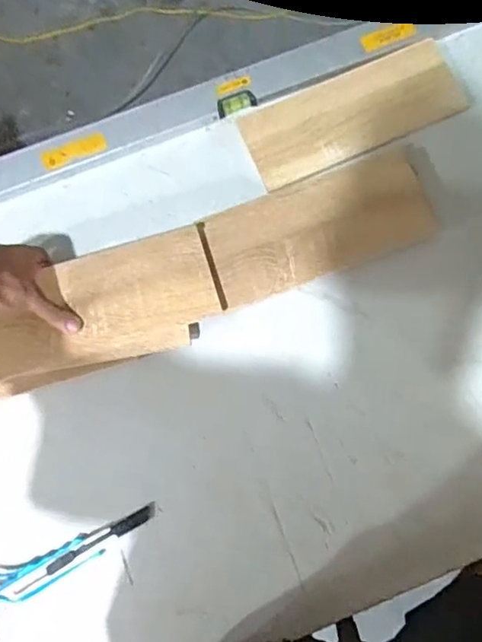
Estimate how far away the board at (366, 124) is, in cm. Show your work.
Opposite edges: (251, 155), (453, 73)
Actual size ≈ 29.0 cm
Size in pixels = sqrt((453 - 251)^2 + (155 - 73)^2) = 218 px
Focal length ≈ 540 px
Depth = focal length * actual size / size in pixels = 540 * 29.0 / 218 = 71.8 cm
